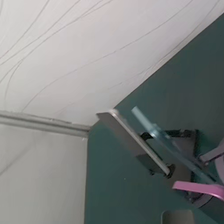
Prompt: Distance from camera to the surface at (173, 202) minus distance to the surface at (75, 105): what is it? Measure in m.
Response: -0.406 m.

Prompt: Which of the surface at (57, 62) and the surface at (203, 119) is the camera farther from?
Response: The surface at (57, 62).

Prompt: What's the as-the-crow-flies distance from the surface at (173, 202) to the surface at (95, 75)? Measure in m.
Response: 0.380 m.

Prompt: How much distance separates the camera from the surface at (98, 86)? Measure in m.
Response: 0.856 m.

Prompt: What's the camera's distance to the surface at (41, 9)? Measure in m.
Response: 0.599 m.

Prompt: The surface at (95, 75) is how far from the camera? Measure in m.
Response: 0.804 m.

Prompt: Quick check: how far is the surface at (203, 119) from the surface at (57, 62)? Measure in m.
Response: 0.380 m.

